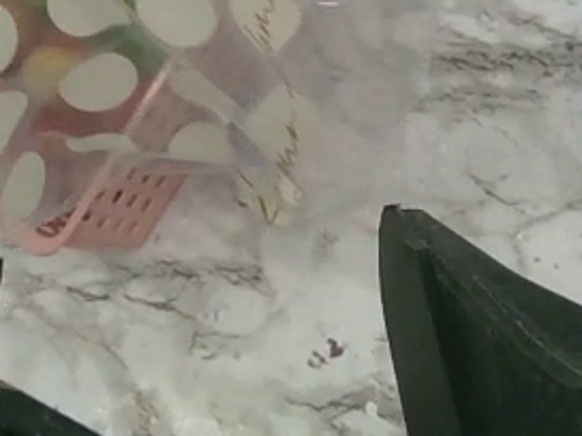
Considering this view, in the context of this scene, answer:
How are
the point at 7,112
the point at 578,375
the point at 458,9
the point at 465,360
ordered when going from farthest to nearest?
the point at 458,9, the point at 7,112, the point at 465,360, the point at 578,375

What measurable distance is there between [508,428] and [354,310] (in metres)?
0.344

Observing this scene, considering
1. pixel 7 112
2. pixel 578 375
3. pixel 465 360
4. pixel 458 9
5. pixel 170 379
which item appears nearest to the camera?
pixel 578 375

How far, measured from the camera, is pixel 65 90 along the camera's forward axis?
0.896ft

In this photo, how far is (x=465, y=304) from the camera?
0.103m

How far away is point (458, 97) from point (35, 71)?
0.235 m

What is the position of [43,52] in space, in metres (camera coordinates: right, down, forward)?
(-0.080, -0.053, 0.262)

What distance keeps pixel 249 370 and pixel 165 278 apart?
0.233 feet

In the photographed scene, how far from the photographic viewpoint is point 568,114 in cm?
40.9

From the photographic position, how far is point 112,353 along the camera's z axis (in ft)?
1.579

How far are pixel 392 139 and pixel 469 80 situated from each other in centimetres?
4.9

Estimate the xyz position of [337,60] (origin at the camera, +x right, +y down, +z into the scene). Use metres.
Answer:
(0.025, -0.086, 0.456)

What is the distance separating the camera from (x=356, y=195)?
0.442 meters

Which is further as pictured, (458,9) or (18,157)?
(458,9)

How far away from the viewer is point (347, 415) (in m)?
0.427

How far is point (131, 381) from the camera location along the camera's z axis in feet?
1.554

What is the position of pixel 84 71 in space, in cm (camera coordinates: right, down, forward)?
(-6.8, -4.8, 26.9)

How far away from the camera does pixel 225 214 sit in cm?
46.7

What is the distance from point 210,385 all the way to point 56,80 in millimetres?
232

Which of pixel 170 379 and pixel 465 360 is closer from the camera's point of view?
pixel 465 360

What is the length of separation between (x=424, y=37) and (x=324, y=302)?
0.148 m

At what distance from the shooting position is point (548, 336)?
3.59 inches

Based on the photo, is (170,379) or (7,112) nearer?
(7,112)
